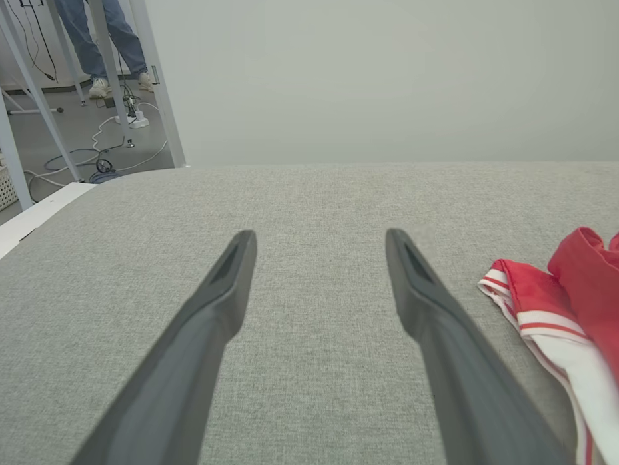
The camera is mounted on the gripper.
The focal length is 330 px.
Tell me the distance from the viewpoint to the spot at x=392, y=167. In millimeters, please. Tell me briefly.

The spot at x=392, y=167 lies at roughly 442 millimeters from the camera.

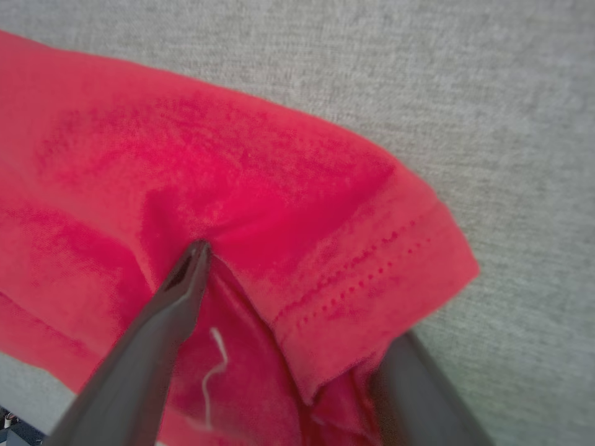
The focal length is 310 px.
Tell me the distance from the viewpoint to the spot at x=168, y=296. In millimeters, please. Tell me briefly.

The spot at x=168, y=296 lies at roughly 77 millimeters from the camera.

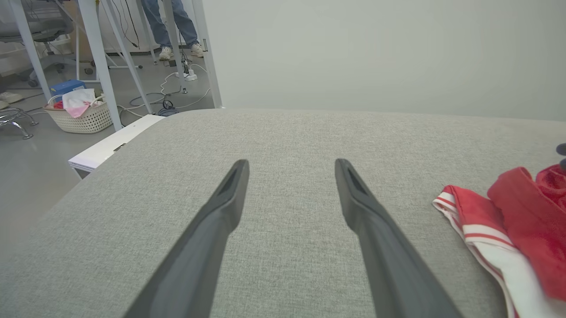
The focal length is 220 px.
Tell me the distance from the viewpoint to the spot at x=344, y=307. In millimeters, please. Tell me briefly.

The spot at x=344, y=307 lies at roughly 162 millimeters from the camera.

